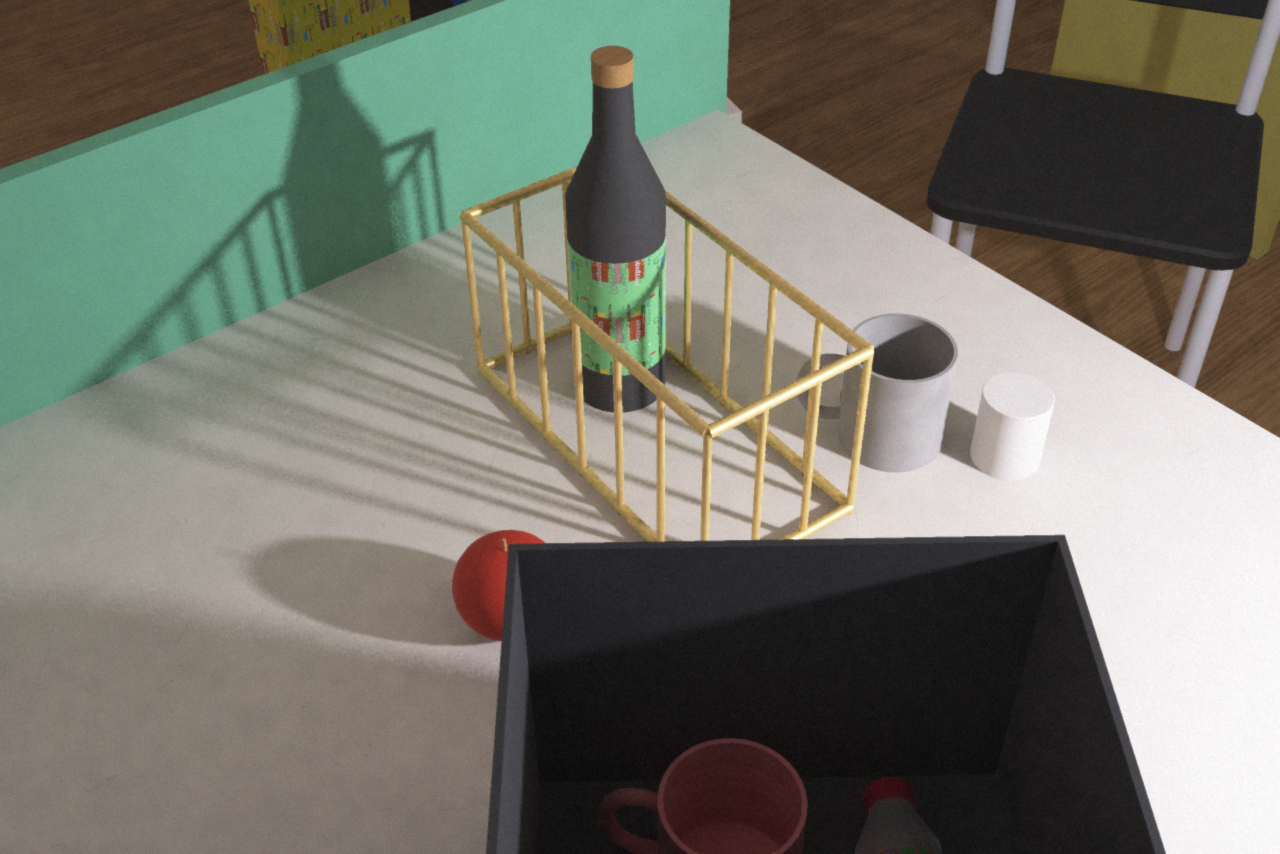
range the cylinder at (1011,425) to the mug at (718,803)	38.6 cm
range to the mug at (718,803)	87.8 cm
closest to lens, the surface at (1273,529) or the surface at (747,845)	The surface at (747,845)
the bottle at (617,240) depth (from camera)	106.9 cm
